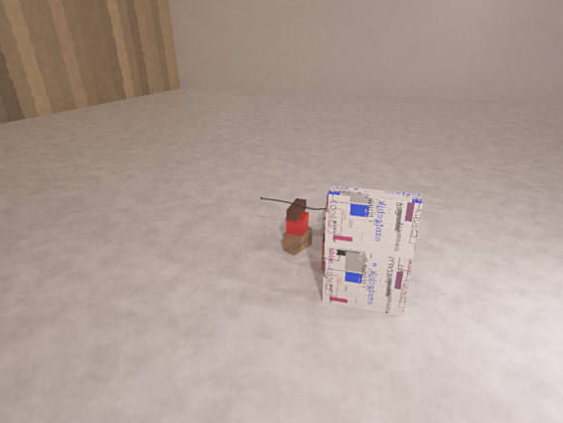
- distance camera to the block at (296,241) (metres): 1.037
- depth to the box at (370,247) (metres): 0.756
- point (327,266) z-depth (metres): 0.809
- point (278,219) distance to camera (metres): 1.265
